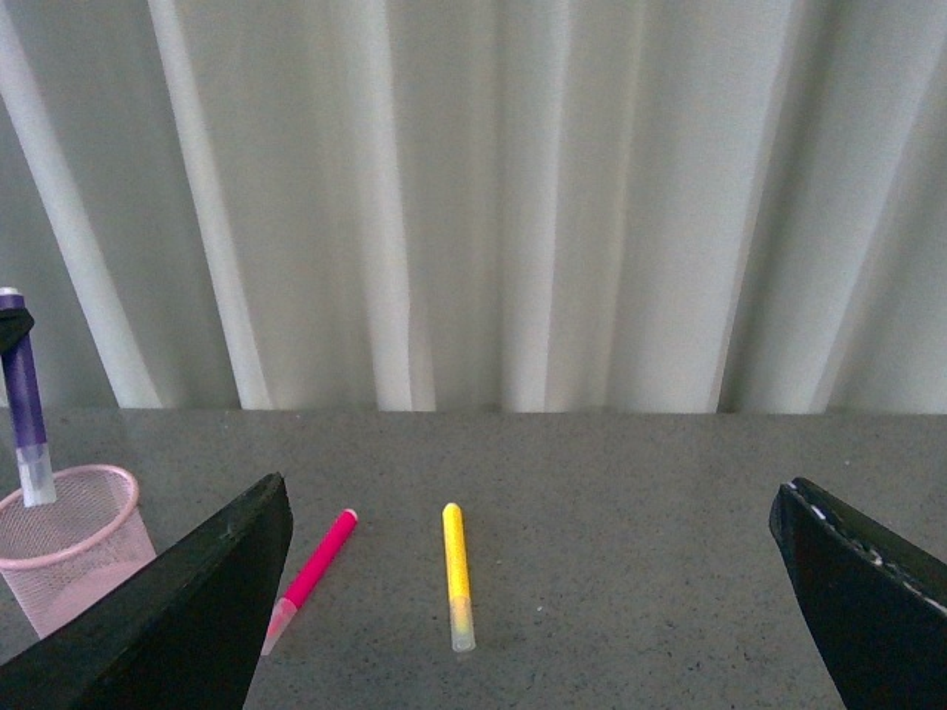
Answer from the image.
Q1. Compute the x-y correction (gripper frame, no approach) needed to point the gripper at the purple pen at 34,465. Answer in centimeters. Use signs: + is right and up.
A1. (-22, -12)

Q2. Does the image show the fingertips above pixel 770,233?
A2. no

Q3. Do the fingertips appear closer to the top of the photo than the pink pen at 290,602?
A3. yes

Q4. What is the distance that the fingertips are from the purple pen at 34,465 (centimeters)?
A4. 29

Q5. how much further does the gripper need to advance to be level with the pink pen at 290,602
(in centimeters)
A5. 20

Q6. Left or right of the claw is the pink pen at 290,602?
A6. left

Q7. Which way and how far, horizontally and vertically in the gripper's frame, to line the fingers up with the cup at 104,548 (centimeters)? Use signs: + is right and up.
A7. (-24, -22)

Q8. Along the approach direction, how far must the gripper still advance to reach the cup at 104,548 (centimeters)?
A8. 18

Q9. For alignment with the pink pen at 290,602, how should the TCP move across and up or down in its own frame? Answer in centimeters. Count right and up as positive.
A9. (-14, -29)

